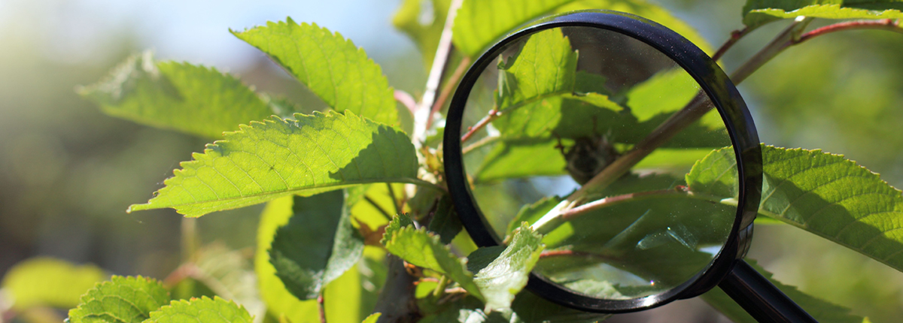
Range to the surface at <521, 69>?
Estimated at 5.3 inches.
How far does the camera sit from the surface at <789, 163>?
Approximately 4.8 inches.
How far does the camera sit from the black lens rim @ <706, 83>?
4.4 inches, roughly.
